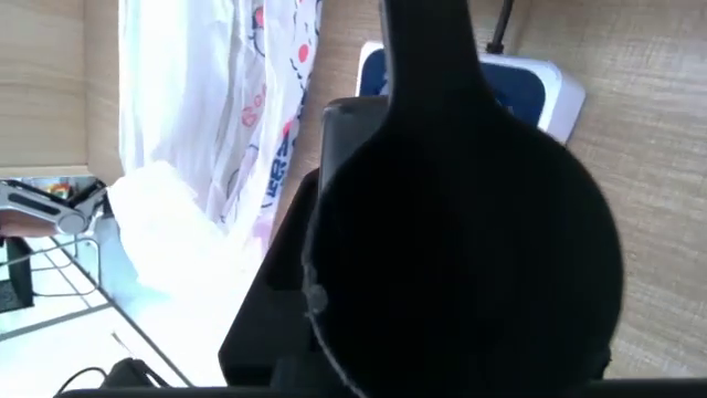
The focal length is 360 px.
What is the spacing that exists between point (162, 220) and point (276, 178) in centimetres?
11.5

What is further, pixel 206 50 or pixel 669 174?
pixel 206 50

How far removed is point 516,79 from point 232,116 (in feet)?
0.80

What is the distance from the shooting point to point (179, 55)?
1.009ft

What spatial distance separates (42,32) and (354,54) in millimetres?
533

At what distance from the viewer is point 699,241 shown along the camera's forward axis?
0.500 feet

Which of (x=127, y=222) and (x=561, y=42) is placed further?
(x=127, y=222)

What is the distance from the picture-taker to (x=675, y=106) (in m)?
0.15

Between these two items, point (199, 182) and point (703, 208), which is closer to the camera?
point (703, 208)

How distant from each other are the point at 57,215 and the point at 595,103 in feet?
6.31

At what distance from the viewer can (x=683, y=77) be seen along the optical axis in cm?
15.4

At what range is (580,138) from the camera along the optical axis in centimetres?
17.6

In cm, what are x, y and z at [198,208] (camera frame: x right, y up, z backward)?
(-13.0, -0.9, -30.4)

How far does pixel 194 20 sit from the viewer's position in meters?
0.30

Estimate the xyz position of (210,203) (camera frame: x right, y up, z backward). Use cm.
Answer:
(-12.3, -0.6, -31.4)

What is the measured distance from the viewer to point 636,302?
0.17 meters

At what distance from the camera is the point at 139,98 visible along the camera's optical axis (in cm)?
30.3
